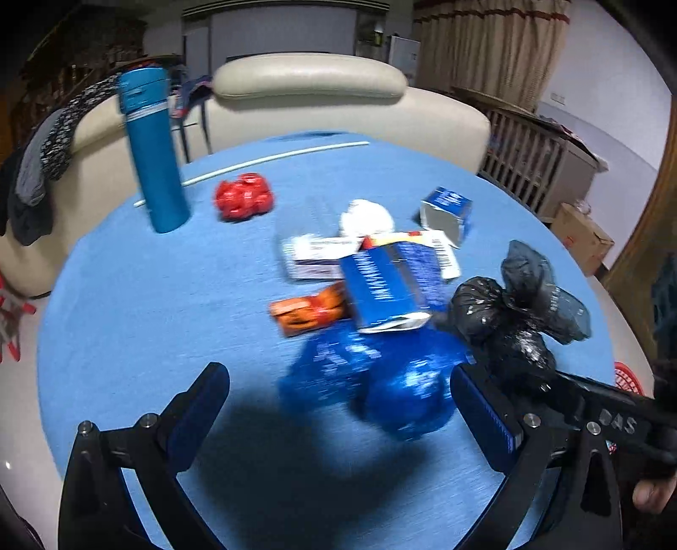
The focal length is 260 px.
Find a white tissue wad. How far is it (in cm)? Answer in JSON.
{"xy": [365, 215], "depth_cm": 26.6}
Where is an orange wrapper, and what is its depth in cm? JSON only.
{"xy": [308, 313], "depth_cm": 19.2}
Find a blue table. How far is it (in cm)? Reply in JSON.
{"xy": [148, 296], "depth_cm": 21.9}
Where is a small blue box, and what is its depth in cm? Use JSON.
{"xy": [446, 209], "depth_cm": 29.7}
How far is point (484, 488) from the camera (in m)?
0.122
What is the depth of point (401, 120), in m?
0.619
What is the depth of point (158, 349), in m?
0.181
